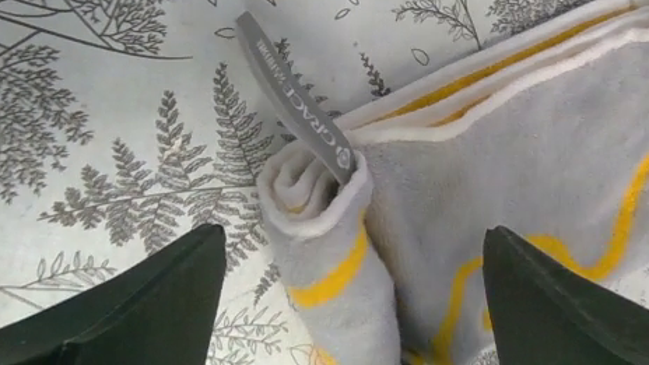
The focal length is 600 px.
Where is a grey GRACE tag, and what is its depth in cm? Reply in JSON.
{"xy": [309, 123], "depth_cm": 19.4}
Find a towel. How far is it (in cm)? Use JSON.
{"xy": [536, 141], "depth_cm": 23.4}
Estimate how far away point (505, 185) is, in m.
0.24
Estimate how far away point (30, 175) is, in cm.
17.2
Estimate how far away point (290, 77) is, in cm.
19.0
